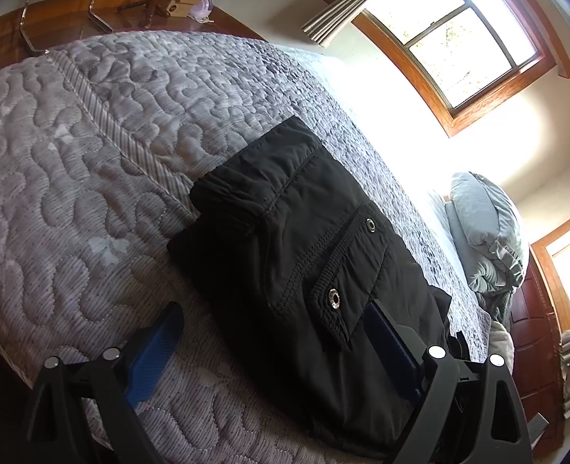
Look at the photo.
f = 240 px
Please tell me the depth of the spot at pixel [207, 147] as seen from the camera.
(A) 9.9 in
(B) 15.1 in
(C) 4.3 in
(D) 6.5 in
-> (D)
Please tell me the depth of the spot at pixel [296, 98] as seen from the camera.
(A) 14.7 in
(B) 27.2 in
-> (A)
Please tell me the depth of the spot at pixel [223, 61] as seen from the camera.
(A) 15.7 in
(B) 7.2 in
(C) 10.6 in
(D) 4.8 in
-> (C)
